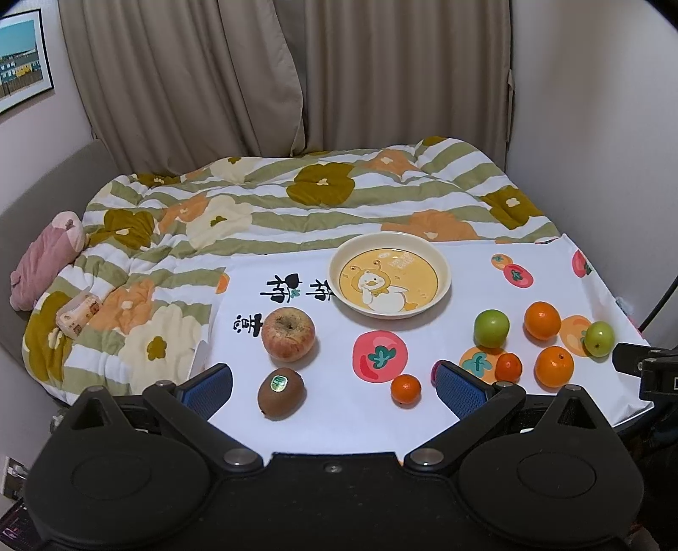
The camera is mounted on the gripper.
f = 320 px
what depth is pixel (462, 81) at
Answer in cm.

115.5 centimetres

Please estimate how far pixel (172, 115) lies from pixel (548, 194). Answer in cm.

177.9 centimetres

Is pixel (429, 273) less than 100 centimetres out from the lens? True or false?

true

